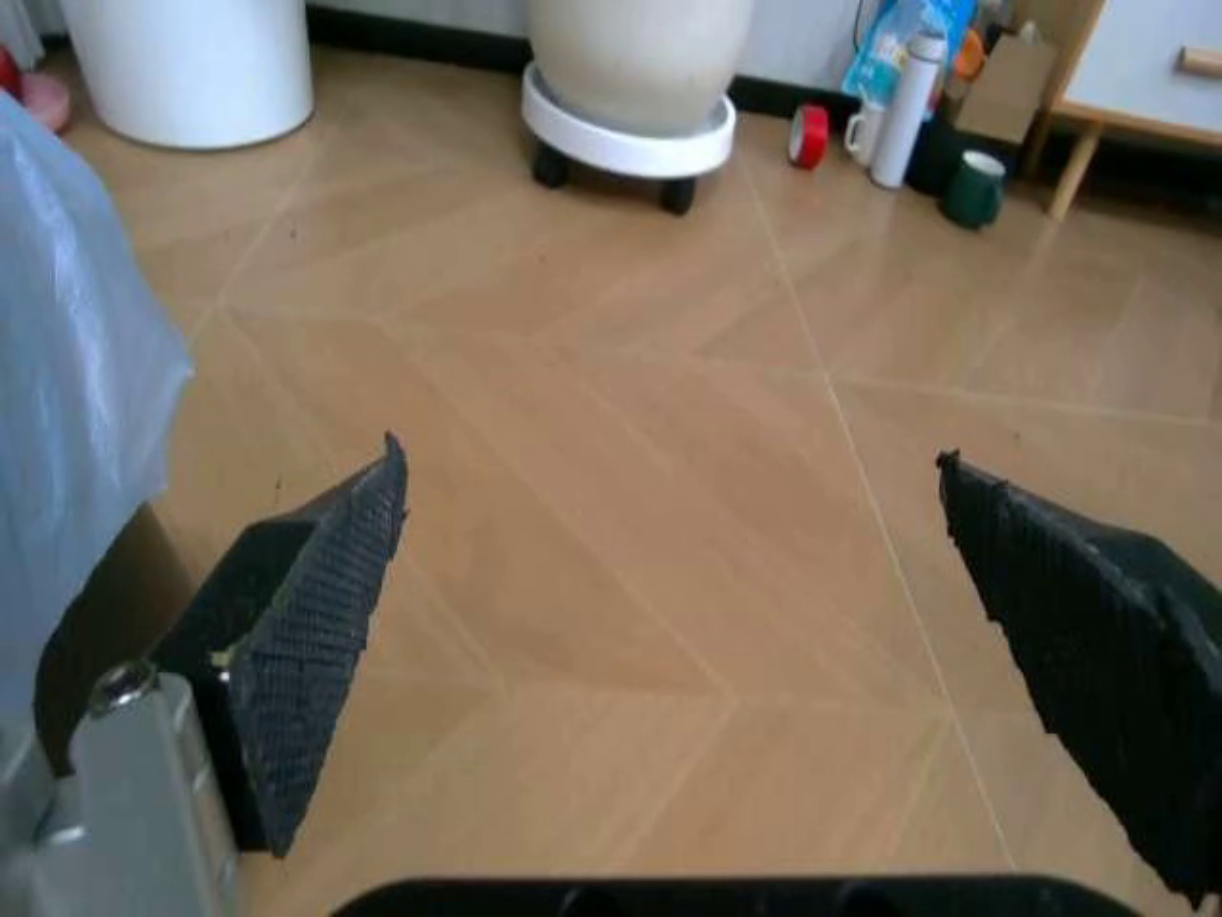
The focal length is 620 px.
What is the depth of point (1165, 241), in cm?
133.4
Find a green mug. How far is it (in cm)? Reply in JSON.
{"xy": [974, 195], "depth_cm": 118.5}
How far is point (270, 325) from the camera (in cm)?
74.9
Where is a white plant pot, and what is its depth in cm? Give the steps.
Pixel: (634, 65)
Edge pixels: (541, 67), (734, 67)
Size in pixels = 734 - 541 = 193 px
Physical size ≈ 31.1 cm
Distance from the camera = focal length * physical size / size in pixels = 620 * 31.1 / 193 = 99.9 cm
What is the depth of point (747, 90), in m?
1.452
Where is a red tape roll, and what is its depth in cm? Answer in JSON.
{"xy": [808, 134], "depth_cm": 124.8}
